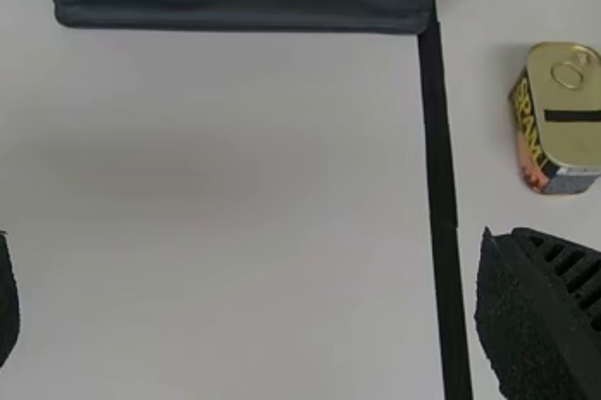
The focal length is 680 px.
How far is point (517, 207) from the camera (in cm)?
47.7
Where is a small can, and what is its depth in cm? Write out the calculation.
Pixel: (563, 112)
Edges: (557, 43), (575, 192)
Apparent size = sqrt((575 - 557)**2 + (192 - 43)**2) = 150 px
Actual size ~ 10.9 cm
Depth = focal length * actual size / apparent size = 680 * 10.9 / 150 = 49.4 cm
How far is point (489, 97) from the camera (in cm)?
51.6
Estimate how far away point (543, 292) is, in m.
0.094
